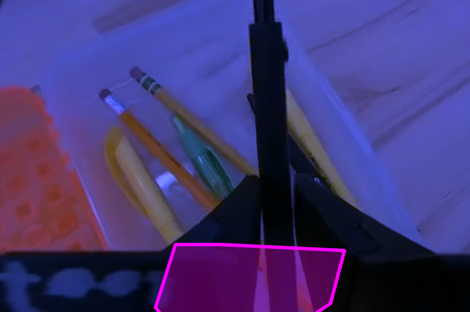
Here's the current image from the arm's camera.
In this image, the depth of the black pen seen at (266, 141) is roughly 9.3 cm.
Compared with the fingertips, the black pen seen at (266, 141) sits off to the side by 0.5 cm to the left.
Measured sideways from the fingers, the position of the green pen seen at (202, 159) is 3.7 cm to the left.
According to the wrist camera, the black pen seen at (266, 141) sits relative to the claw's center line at 2.2 cm up.
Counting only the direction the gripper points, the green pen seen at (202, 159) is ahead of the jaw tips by 7.0 cm.
